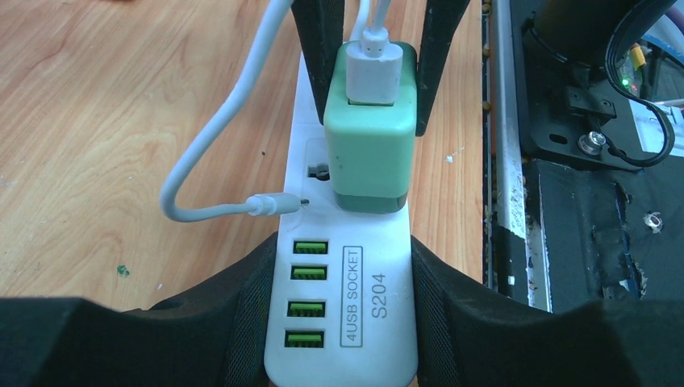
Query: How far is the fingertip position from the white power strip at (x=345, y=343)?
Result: ~4.8 cm
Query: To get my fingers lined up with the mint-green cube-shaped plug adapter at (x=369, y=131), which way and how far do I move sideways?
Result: 0.6 cm to the right
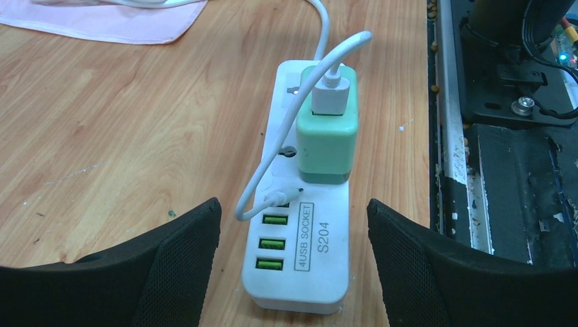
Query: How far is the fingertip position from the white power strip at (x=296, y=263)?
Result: ~3.1 cm
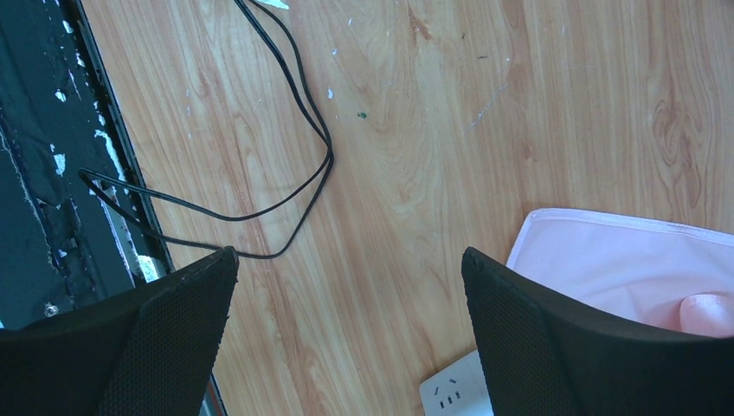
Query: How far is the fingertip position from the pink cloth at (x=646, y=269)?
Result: ~25.0 cm
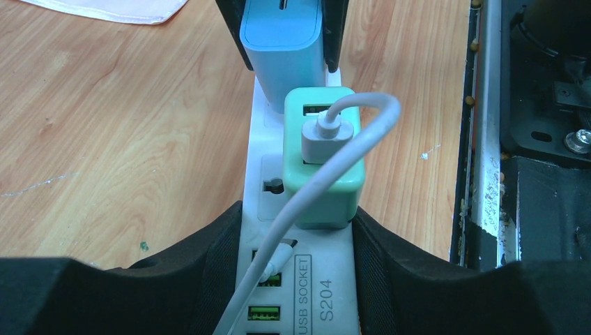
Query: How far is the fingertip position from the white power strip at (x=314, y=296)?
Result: ~4.6 cm
